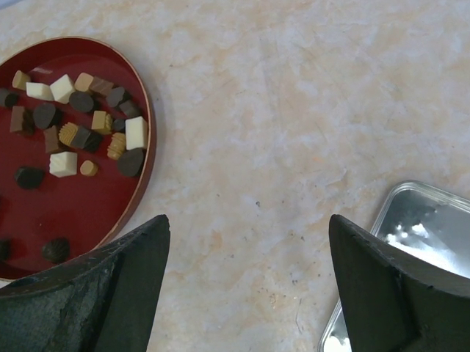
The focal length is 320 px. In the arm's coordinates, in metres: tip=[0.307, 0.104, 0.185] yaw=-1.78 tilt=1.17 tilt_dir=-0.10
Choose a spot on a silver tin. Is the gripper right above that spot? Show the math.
Silver tin: at (464, 237)
Going straight down, the gripper lands at: (298, 247)
Error right in the picture ≈ 0.145 m
Error up in the picture ≈ 0.005 m
Picture right, in the arm's axes = (cos(yaw), sin(yaw)) = (cos(-1.78), sin(-1.78)) = (-0.208, -0.978)
Picture up, in the arm's axes = (-sin(yaw), cos(yaw)) = (0.978, -0.208)
Move = error right × picture right + error up × picture up = 0.145 × (-0.208, -0.978) + 0.005 × (0.978, -0.208) = (-0.025, -0.143) m
New position = tip + move = (0.307, 0.104) + (-0.025, -0.143) = (0.282, -0.039) m
Distance to move = √((-0.025)² + (-0.143)²) = 0.145 m
Lined up (within 0.02 m)? 0.145 ≥ 0.02, so no
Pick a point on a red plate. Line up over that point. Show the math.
Red plate: at (79, 208)
Going straight down, the gripper lands at: (298, 247)
Error right in the picture ≈ -0.253 m
Error up in the picture ≈ 0.047 m
Picture right, in the arm's axes = (cos(yaw), sin(yaw)) = (cos(-1.78), sin(-1.78)) = (-0.208, -0.978)
Picture up, in the arm's axes = (-sin(yaw), cos(yaw)) = (0.978, -0.208)
Move = error right × picture right + error up × picture up = -0.253 × (-0.208, -0.978) + 0.047 × (0.978, -0.208) = (0.099, 0.238) m
New position = tip + move = (0.307, 0.104) + (0.099, 0.238) = (0.406, 0.342) m
Distance to move = √(0.099² + 0.238²) = 0.258 m
Lined up before moving (within 0.02 m)? 0.258 ≥ 0.02, so no
